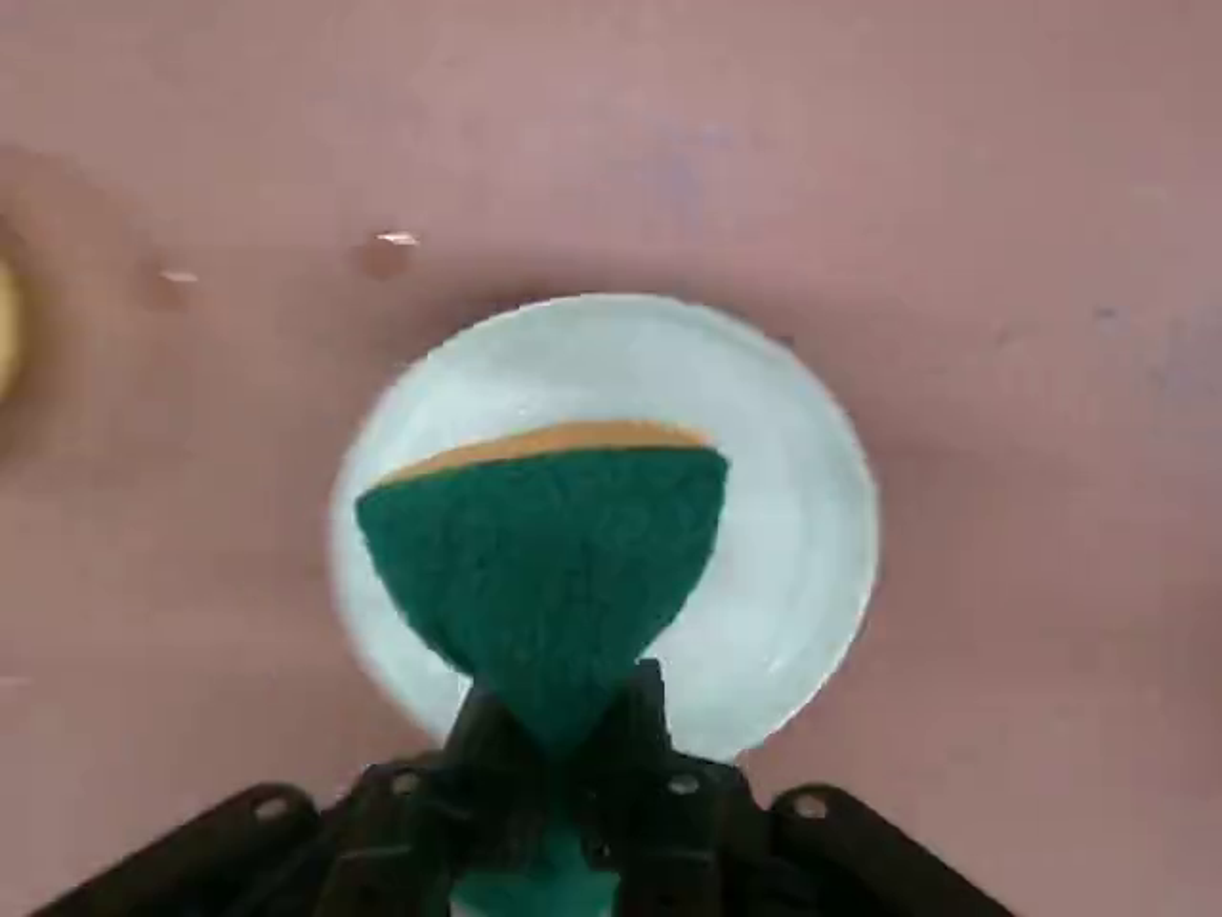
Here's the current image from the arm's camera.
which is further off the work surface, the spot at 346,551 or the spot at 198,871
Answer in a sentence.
The spot at 198,871 is higher.
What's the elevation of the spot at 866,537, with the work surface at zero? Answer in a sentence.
It's 18 mm up.
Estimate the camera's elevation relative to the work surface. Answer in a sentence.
It's 247 mm up.
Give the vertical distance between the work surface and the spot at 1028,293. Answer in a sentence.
Its height is 0 mm.
